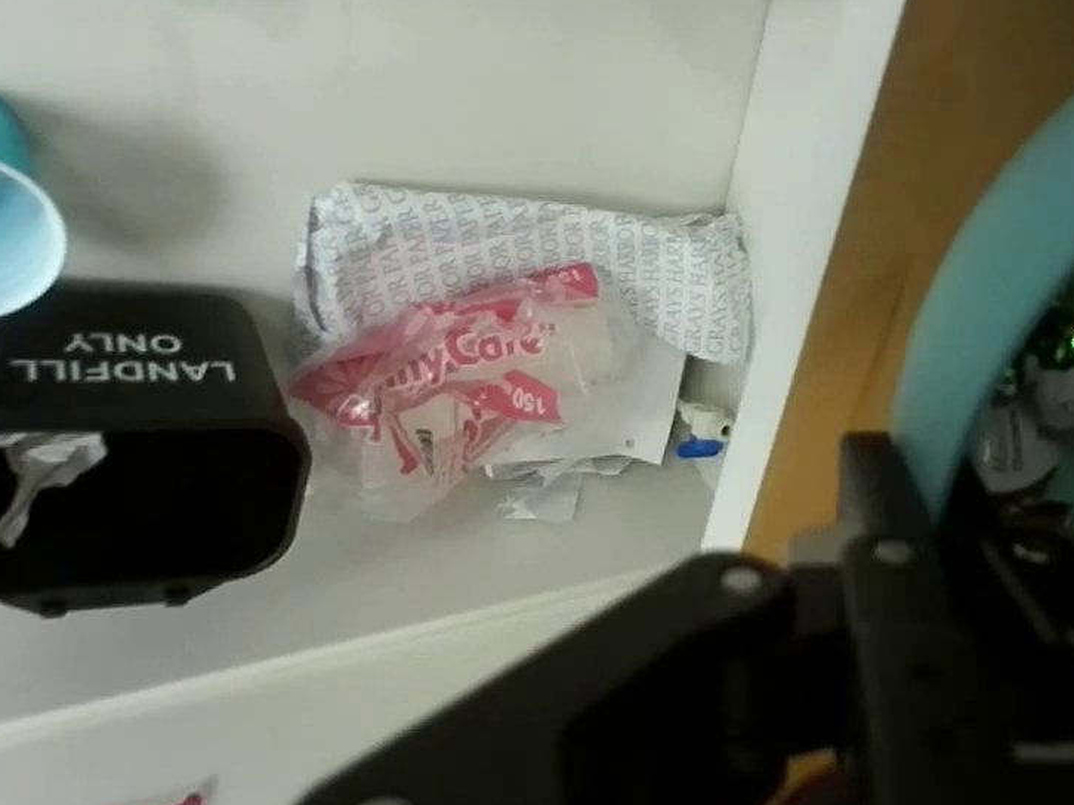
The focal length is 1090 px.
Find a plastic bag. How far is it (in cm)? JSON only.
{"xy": [478, 366], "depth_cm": 73.8}
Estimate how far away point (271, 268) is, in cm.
74.9
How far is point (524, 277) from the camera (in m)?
0.790
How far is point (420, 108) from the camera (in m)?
0.726
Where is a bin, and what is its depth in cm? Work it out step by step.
Position in the image: (130, 363)
Edges: (112, 284), (112, 604)
Size in pixels = 604 - 284 = 320 px
True size: about 19.8 cm
Depth = focal length * true size / size in pixels = 1090 * 19.8 / 320 = 67.4 cm
